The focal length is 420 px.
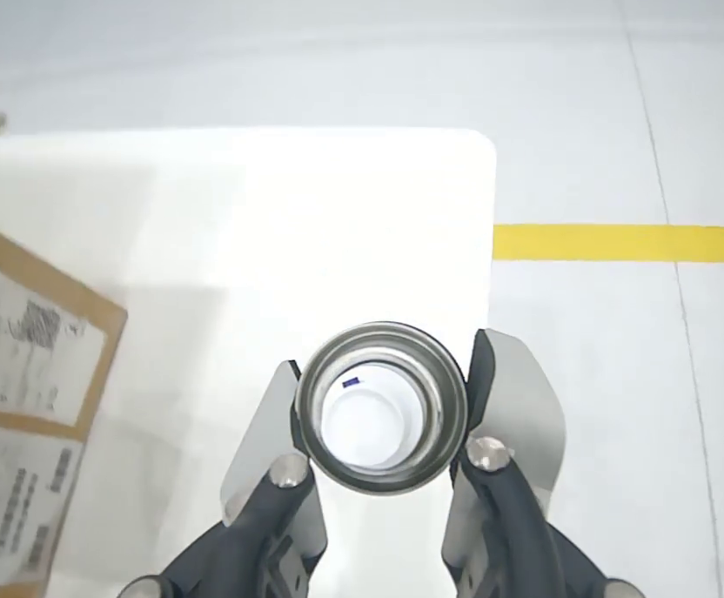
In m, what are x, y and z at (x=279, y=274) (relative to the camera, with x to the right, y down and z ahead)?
(-0.070, -0.016, 0.361)

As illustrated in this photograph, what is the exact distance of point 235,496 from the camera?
0.286ft

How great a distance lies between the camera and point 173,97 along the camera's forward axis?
143.9 cm

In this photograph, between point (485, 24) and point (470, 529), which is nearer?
point (470, 529)

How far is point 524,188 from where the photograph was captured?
1096mm

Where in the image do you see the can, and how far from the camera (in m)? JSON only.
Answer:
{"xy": [378, 419], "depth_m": 0.095}

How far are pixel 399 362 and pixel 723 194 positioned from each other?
1.30m

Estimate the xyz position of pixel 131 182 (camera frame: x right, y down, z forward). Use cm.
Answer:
(-22.3, -10.9, 43.2)

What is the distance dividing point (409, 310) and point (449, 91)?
3.836 ft

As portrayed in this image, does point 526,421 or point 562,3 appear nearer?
point 526,421

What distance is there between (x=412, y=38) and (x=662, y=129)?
821mm

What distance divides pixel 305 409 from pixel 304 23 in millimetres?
1722

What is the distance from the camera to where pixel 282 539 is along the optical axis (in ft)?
0.25

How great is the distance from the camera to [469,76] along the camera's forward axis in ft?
4.28

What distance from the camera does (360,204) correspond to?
1.236 ft

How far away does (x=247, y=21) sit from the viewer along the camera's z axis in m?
1.57

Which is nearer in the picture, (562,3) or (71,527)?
(71,527)

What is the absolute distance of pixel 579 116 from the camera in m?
1.17
